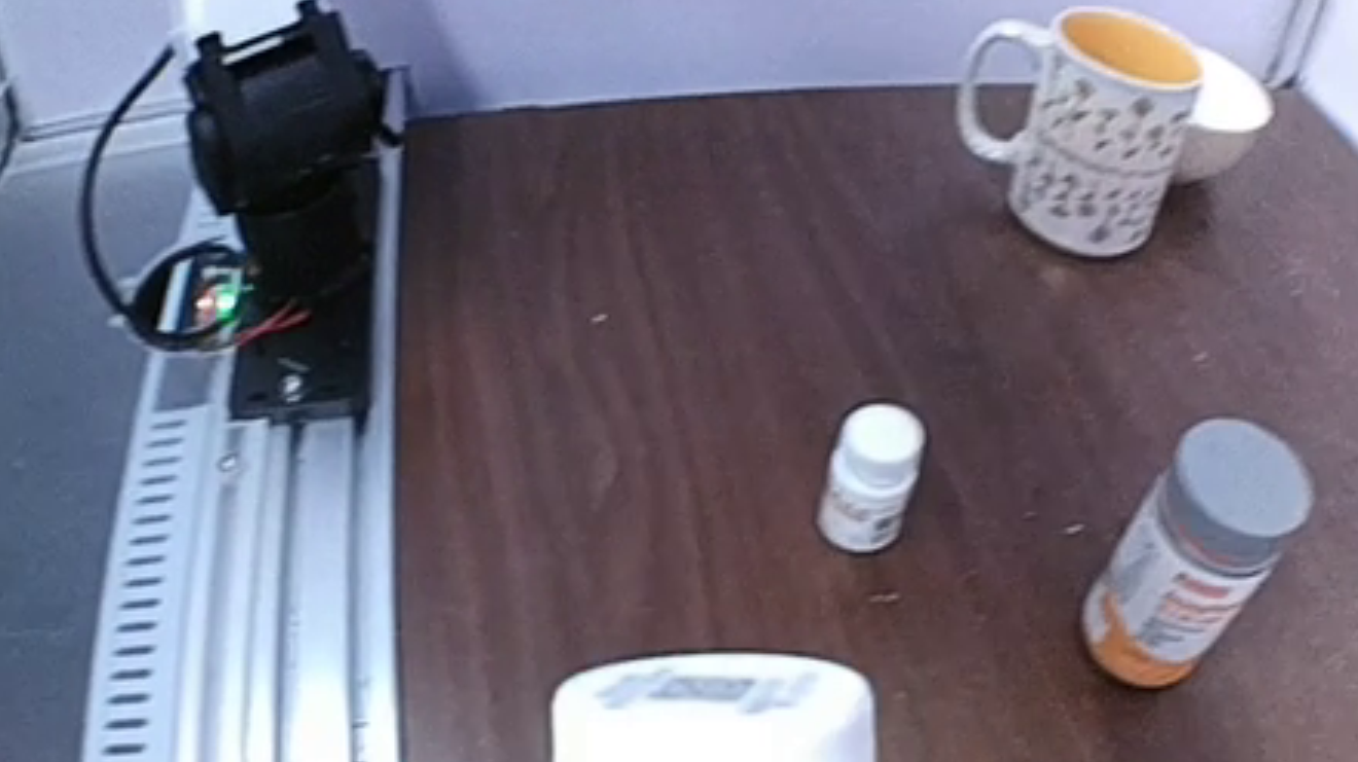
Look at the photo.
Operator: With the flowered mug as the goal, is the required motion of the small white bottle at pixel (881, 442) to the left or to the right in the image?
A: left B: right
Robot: B
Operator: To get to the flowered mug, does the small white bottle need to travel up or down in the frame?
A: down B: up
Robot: B
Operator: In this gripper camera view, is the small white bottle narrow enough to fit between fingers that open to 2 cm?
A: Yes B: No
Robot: B
